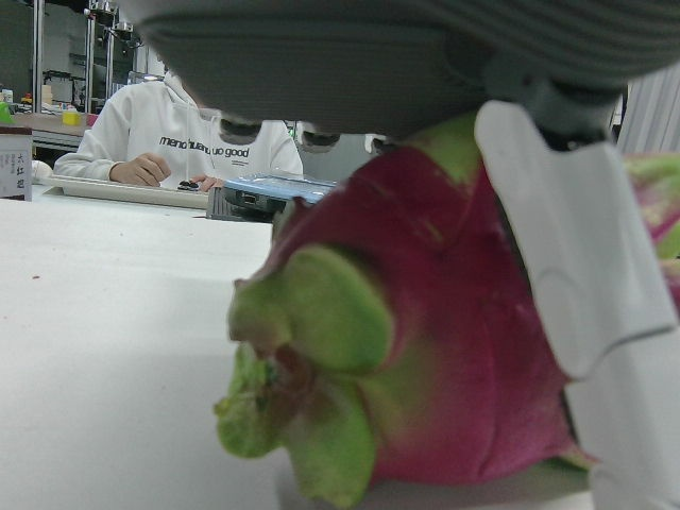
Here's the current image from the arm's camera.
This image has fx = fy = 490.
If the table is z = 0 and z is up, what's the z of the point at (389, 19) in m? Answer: ~0.114m.
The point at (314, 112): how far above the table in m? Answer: ~0.099m.
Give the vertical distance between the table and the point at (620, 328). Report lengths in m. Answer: ~0.075m.
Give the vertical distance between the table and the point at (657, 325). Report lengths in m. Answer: ~0.077m.
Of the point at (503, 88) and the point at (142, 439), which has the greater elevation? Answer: The point at (503, 88).
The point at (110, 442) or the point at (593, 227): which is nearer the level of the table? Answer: The point at (110, 442).
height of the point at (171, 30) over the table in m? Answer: ~0.108m.
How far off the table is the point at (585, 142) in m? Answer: ~0.100m.
